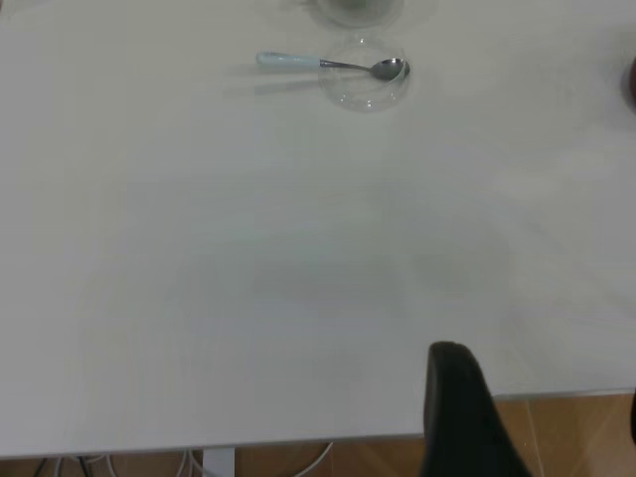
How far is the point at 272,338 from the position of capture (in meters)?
0.478

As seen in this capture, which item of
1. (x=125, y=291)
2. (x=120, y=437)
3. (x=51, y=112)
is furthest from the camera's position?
(x=51, y=112)

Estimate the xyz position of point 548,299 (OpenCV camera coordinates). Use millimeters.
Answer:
(178, 43, 489)

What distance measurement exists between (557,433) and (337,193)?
3.189 feet

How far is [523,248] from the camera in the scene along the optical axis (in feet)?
1.668

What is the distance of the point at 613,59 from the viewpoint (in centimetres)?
59.3

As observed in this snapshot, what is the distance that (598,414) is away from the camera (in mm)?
1280

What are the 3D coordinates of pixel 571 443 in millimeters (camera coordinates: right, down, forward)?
(505, 405, 1257)

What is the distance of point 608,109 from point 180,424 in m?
0.464

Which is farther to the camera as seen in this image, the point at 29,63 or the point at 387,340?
the point at 29,63

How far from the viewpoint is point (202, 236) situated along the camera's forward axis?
1.695ft

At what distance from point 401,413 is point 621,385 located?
0.167m

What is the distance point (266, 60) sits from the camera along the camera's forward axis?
597mm

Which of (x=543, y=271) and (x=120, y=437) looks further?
(x=543, y=271)

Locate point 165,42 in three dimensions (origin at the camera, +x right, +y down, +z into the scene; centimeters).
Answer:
(-15.8, -20.2, 60.9)

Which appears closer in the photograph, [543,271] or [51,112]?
[543,271]

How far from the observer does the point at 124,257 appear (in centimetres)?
50.9

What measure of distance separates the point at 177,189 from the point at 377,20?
267 mm

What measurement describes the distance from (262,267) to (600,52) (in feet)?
1.284

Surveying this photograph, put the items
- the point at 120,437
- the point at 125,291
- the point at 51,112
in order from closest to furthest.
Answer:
the point at 120,437
the point at 125,291
the point at 51,112

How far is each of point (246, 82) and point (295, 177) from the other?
116mm

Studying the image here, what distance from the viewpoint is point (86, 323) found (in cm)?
48.5

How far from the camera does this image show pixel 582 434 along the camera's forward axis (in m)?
1.264
